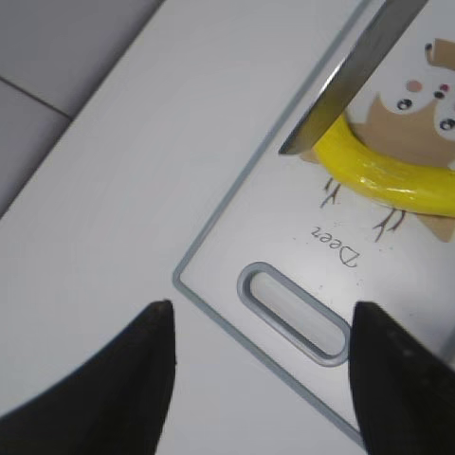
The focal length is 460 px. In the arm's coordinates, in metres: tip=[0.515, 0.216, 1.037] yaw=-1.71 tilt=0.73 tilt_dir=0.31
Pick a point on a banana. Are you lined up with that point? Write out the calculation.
Banana: at (427, 190)
Where the gripper would land if lowered vertically: (379, 348)
Gap right in the picture ~ 0.044 m
Gap up in the picture ~ 0.109 m
Picture right, in the arm's axes = (cos(yaw), sin(yaw)) = (cos(-1.71), sin(-1.71)) = (-0.139, -0.990)
Picture up, in the arm's axes = (-sin(yaw), cos(yaw)) = (0.990, -0.139)
Move = gap right * picture right + gap up * picture up = 0.044 * (-0.139, -0.990) + 0.109 * (0.990, -0.139) = (0.102, -0.059) m
Target = tip + move = (0.515, 0.216) + (0.102, -0.059) = (0.617, 0.157) m
Length of the move = sqrt(0.102**2 + (-0.059)**2) = 0.118 m
Lined up (within 0.02 m)? 0.118 >= 0.02, so no
